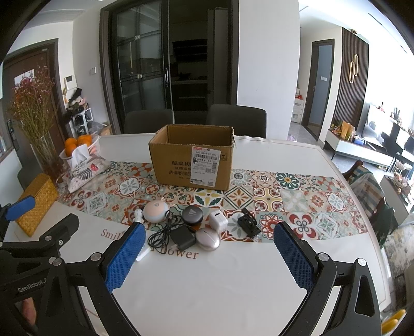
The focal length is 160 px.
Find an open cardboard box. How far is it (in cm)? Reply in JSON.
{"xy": [192, 160], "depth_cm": 42.7}
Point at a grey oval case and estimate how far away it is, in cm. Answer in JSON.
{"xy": [207, 238], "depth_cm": 33.0}
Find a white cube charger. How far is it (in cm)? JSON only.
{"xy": [218, 221], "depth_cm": 34.7}
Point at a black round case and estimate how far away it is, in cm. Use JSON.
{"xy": [192, 214], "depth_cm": 38.3}
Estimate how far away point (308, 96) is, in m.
2.80
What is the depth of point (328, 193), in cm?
46.4
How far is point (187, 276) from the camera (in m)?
0.29
